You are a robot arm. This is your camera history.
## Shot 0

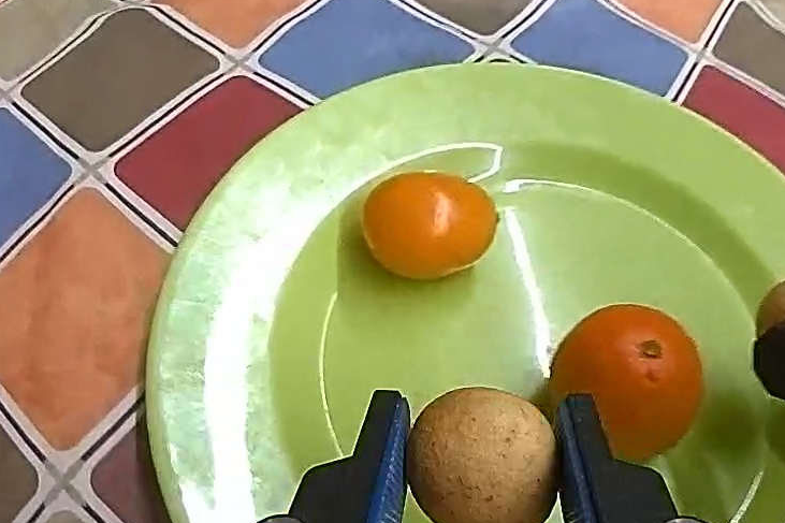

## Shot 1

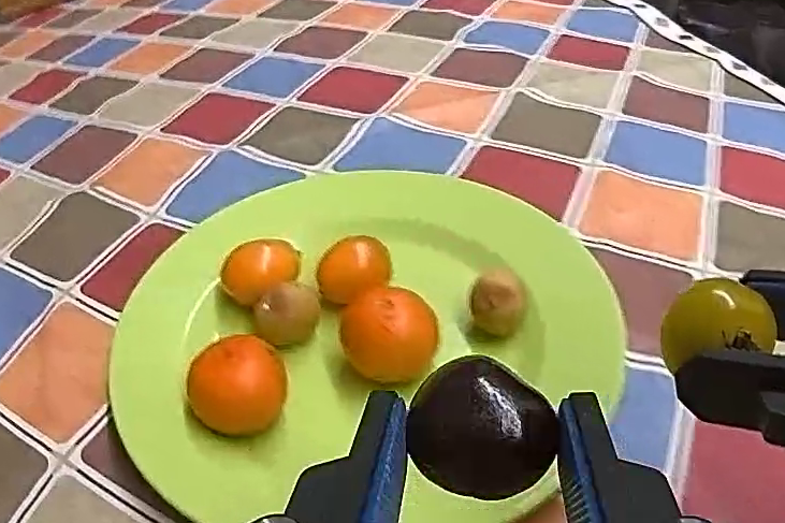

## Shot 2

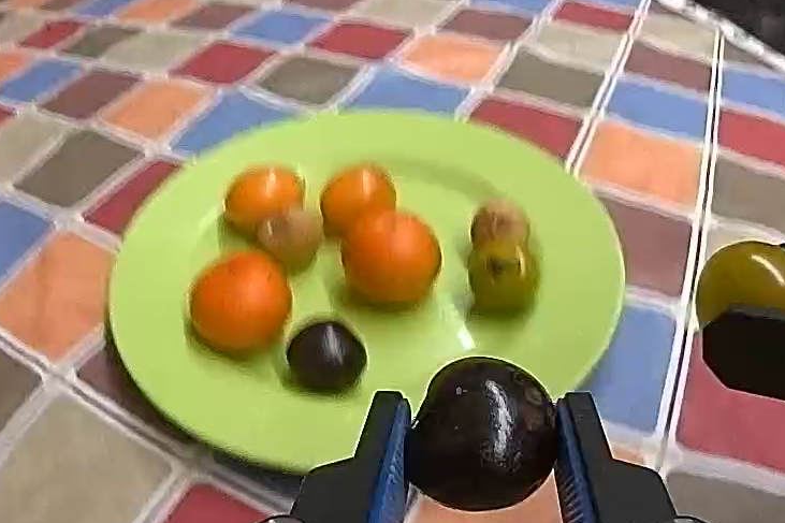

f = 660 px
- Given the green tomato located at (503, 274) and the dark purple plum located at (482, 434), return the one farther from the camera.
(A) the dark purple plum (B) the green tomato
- (B) the green tomato
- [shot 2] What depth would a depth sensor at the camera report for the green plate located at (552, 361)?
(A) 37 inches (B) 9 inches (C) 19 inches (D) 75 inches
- (B) 9 inches
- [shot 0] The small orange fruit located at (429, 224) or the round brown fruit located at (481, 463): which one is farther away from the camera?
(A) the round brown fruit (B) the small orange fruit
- (B) the small orange fruit
